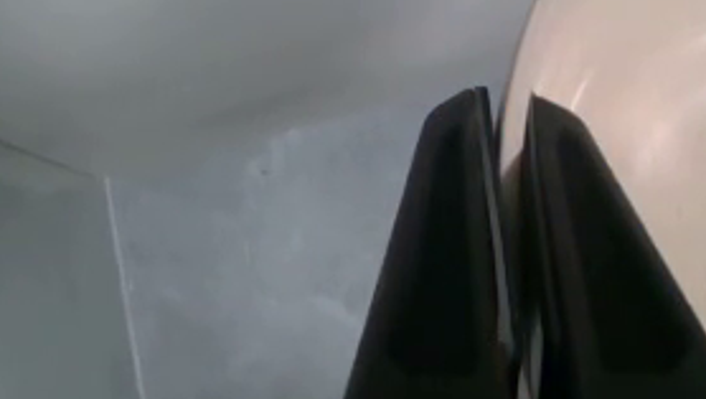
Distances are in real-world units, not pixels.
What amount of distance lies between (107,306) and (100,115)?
0.715ft

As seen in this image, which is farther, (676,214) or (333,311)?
(333,311)

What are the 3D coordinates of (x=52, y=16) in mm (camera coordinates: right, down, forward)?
(-134, -83, 386)

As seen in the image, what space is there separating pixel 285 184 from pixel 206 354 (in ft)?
0.516

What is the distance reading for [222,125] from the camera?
0.631 meters

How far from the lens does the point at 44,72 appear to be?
0.443 m

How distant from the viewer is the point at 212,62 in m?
0.491

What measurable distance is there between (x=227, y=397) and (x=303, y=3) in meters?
0.394

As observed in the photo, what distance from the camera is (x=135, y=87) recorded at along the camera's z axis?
0.503m

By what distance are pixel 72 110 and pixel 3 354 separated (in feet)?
0.530

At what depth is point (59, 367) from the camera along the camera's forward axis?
0.607 m

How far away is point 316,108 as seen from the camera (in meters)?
0.645

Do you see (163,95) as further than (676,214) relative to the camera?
Yes

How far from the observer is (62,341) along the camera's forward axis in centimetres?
61.7

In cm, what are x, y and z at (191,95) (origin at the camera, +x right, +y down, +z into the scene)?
(-10.1, -6.7, 54.0)

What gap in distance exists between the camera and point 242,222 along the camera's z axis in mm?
731

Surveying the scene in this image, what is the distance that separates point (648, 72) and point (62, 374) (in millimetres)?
538

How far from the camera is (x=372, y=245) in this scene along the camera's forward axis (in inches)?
28.37

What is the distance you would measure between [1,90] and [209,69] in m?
0.113

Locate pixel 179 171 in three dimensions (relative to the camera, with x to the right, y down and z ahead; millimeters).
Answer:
(-146, -25, 731)
